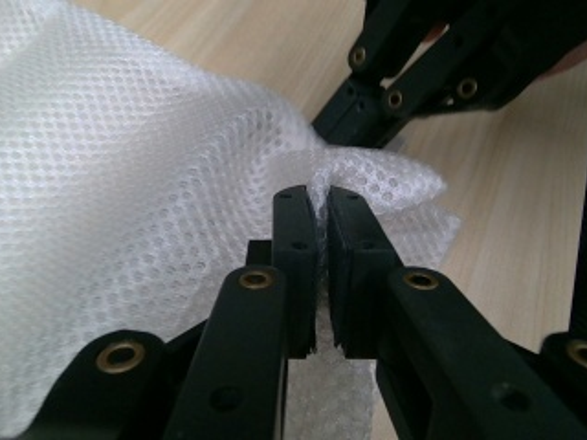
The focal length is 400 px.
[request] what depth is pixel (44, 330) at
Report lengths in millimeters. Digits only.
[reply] 113
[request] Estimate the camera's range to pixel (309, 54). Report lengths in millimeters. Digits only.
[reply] 201
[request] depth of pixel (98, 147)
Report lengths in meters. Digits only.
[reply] 0.159
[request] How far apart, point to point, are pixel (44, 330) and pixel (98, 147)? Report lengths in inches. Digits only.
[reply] 3.0
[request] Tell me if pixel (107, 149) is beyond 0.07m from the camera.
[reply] yes
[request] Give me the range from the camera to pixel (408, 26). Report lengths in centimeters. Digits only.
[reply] 13.0
